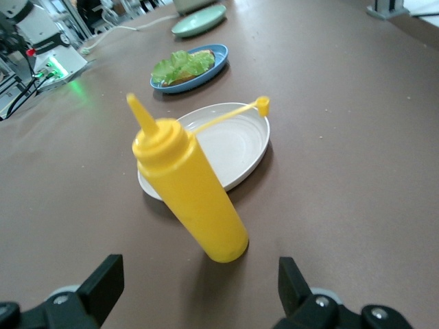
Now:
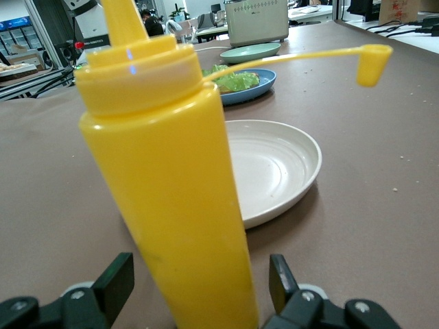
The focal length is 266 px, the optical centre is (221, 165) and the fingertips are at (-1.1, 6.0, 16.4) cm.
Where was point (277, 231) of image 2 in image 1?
[250, 185]
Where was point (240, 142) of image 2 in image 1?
[213, 123]
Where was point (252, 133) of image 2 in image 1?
[219, 115]
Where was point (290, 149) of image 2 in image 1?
[249, 121]
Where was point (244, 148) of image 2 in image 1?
[217, 128]
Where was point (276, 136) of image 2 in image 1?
[237, 114]
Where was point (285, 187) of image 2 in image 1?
[250, 153]
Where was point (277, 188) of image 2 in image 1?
[245, 155]
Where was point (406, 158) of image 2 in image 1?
[328, 110]
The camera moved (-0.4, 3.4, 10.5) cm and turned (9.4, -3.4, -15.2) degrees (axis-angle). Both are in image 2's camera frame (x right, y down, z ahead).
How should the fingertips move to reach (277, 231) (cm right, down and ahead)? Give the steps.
Match in image 1: (250, 185)
Lens distortion: small
With the camera's turn undone = (250, 185) rotated by (-9.4, 3.4, 15.2) degrees = (255, 239)
Disparity in x = 255 - 277 = -22 px
Pixels from centre = 255 - 221 = 34 px
Depth = (focal length × move right - pixels from centre × move ahead) / disparity = (266 × (-0.4) - 34 × 10.5) / (-22) = (-106.4 - 357) / (-22) = -463.4 / (-22) = 21.1 cm
Right of the camera = (x - centre x) × depth / focal length = (277 - 221) × 21.1 / 266 = 4.4 cm
Down from the camera = (y - centre y) × depth / focal length = (231 - 165) × 21.1 / 266 = 5.2 cm
Offset = (right, down, depth) - fingertips = (4.4, 5.2, 21.1) - (-1.1, 6.0, 16.4) = (5.5, -0.8, 4.7) cm
If I closed now, would that point be between the fingertips? no
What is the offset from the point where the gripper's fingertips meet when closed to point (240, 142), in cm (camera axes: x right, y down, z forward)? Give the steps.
Match in image 1: (213, 123)
Lens distortion: small
With the camera's turn undone = (213, 123) rotated by (-9.4, 3.4, 15.2) degrees = (234, 168)
Disparity in y = 168 - 142 = 26 px
Pixels from centre = 168 - 165 = 3 px
Depth = (focal length × move down - pixels from centre × move ahead) / disparity = (266 × 3.4 - 3 × 10.5) / 26 = (904.4 - 31.5) / 26 = 872.9 / 26 = 33.6 cm
Right of the camera = (x - centre x) × depth / focal length = (240 - 221) × 33.6 / 266 = 2.4 cm
Down from the camera = (y - centre y) × depth / focal length = (142 - 165) × 33.6 / 266 = -2.9 cm
Offset = (right, down, depth) - fingertips = (2.4, -2.9, 33.6) - (-1.1, 6.0, 16.4) = (3.5, -8.9, 17.2) cm
If I closed now, would that point be between the fingertips? no
